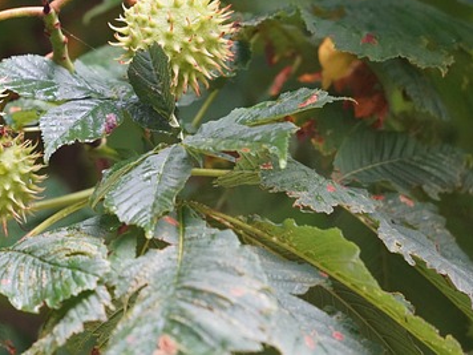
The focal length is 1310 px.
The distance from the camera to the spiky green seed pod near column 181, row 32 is 0.618 m.
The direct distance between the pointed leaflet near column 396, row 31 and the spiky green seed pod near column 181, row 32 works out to 0.127 m.
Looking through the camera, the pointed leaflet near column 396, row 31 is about 0.673 m away.
